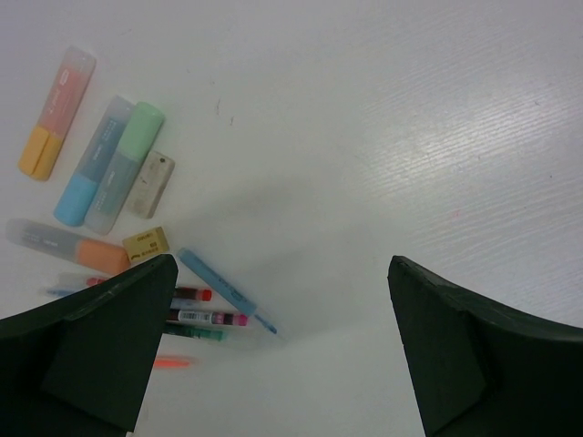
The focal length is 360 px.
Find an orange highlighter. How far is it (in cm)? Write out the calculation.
Location: (37, 161)
Endpoints: (31, 176), (83, 51)
Span in pixels = sqrt((83 - 31)**2 + (176 - 51)**2) = 135 px
True span ~ 11.5 cm
Depth = focal length * true span / span in pixels = 360 * 11.5 / 135 = 30.7 cm
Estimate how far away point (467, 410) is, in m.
0.084
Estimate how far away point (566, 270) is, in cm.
26.6
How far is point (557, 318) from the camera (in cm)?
26.9
